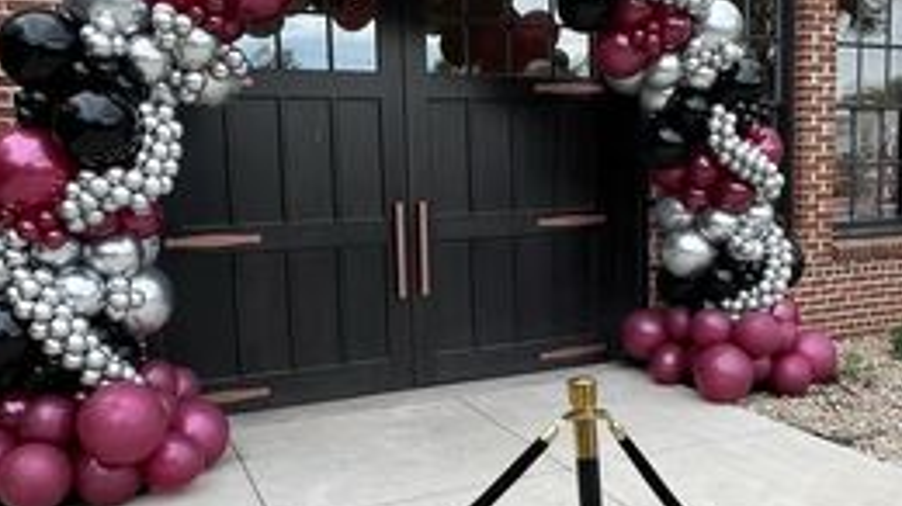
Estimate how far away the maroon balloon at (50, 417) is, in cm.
368.5
